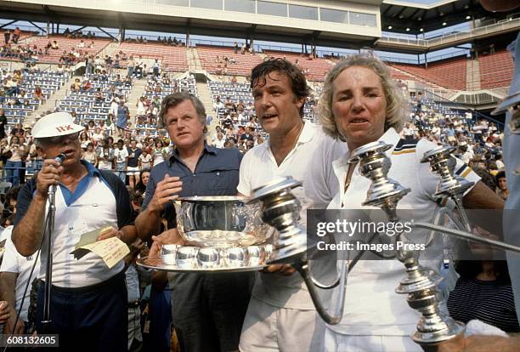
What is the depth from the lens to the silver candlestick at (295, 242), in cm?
62.2
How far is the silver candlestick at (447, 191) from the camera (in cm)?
84.4
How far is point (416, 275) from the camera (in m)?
0.665
